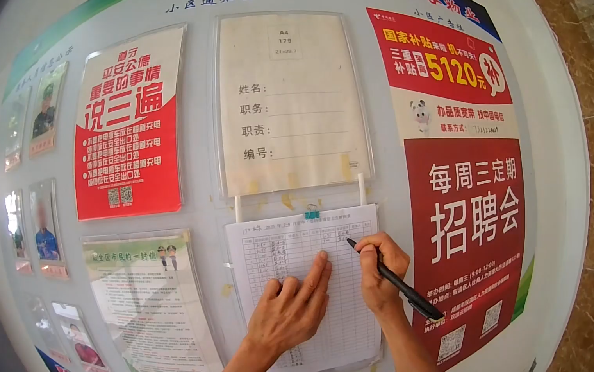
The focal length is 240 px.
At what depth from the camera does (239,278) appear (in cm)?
30.5

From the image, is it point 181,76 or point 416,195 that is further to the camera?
point 416,195

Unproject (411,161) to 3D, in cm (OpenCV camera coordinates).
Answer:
(18.6, -4.0, 35.6)

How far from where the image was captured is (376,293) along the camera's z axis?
0.896ft

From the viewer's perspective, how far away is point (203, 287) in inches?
12.01

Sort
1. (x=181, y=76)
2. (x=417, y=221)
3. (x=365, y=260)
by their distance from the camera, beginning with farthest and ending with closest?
1. (x=417, y=221)
2. (x=181, y=76)
3. (x=365, y=260)

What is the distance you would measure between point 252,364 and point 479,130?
0.575 m

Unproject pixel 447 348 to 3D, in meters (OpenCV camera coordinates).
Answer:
(0.327, 0.356, 0.355)

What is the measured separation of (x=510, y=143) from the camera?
0.396 metres

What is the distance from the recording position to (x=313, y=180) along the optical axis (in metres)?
0.327

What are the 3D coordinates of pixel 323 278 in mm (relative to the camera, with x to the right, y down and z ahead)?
(35, 124, 305)

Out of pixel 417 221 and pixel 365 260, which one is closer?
pixel 365 260

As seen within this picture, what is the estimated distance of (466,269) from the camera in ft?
1.191

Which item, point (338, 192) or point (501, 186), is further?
point (501, 186)

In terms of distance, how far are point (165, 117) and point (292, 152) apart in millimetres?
192

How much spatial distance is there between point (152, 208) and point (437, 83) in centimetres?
52.4

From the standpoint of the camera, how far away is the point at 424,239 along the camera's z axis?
0.353m

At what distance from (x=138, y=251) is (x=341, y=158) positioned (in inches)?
12.92

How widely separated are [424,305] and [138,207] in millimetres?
392

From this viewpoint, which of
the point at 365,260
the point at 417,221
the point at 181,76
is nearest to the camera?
the point at 365,260

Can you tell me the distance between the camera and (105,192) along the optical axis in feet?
0.905

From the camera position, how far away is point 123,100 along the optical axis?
0.281m

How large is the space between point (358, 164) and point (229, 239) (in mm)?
207
